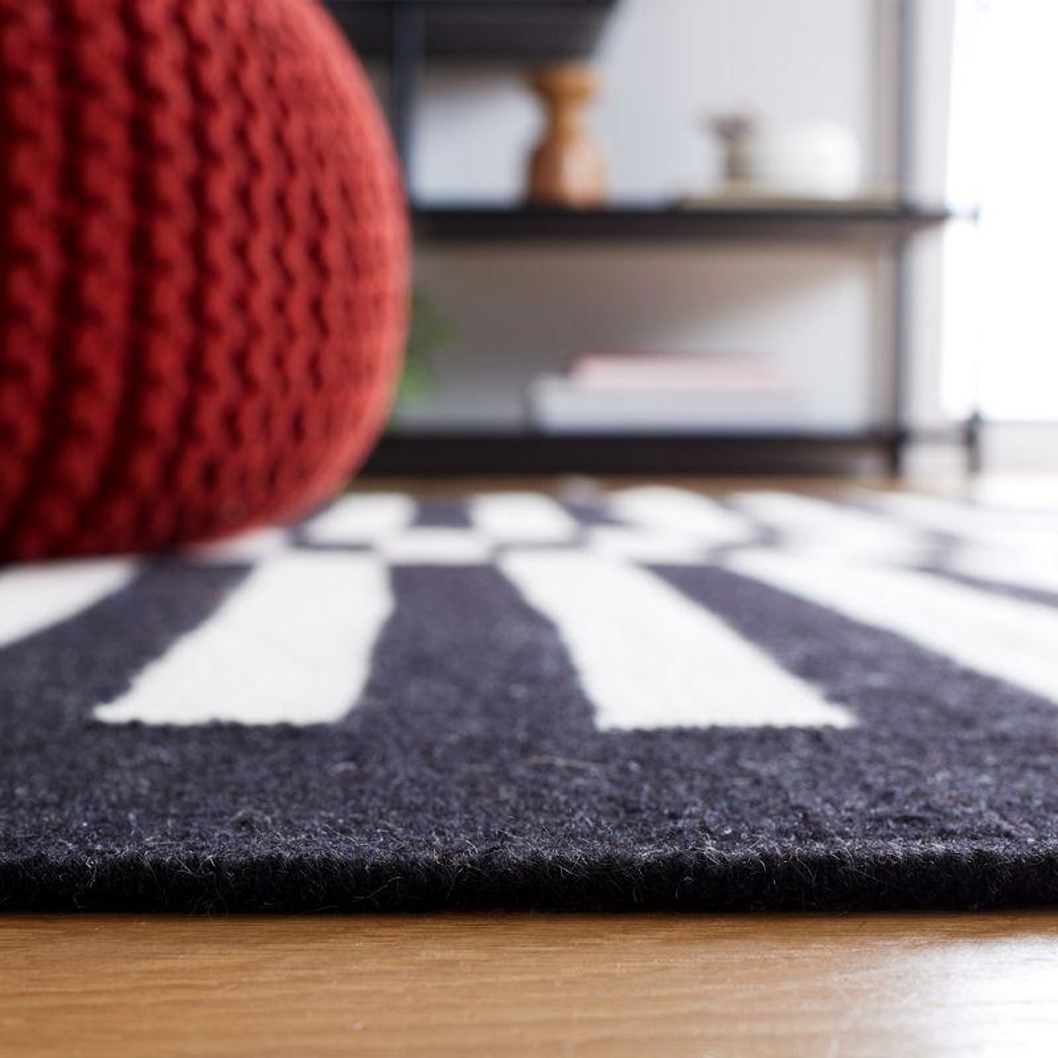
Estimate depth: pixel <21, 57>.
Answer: 46.7 in.
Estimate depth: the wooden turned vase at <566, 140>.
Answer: 86.0 in.
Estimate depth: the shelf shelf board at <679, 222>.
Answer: 84.8 in.
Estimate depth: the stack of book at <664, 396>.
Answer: 85.0 in.
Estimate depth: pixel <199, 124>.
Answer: 48.0 in.
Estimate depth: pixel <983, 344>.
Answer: 95.0 in.
